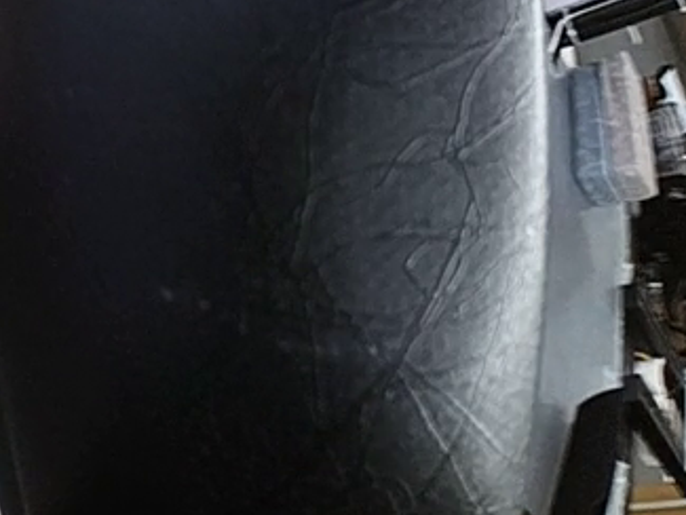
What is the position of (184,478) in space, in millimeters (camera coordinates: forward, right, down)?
(69, -15, 22)

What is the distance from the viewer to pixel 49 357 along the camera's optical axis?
66 mm

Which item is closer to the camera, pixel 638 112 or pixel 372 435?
pixel 372 435

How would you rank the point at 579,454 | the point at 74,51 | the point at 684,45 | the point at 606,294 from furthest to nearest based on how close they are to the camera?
1. the point at 684,45
2. the point at 606,294
3. the point at 579,454
4. the point at 74,51

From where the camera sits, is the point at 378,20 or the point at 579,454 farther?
the point at 579,454

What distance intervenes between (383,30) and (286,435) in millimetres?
39

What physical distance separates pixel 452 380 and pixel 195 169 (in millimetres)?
32

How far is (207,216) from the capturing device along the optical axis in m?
0.063

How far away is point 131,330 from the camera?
65mm

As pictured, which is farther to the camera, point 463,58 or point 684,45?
point 684,45

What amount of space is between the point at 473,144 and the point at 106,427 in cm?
4.5

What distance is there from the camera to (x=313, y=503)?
0.231 ft

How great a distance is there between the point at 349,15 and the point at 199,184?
0.79 inches

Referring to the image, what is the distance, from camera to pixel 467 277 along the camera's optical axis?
0.068 meters

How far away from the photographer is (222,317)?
6.6cm

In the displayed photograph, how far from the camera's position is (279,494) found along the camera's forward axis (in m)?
0.070

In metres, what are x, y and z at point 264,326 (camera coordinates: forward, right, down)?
(0.066, -0.007, 0.006)

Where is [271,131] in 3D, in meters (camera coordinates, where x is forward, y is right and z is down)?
(0.062, -0.006, -0.011)

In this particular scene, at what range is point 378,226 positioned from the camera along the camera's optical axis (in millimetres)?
65

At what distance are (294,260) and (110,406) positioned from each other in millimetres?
23

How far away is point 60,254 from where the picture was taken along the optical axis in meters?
0.063

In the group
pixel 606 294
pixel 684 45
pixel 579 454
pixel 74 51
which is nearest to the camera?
pixel 74 51
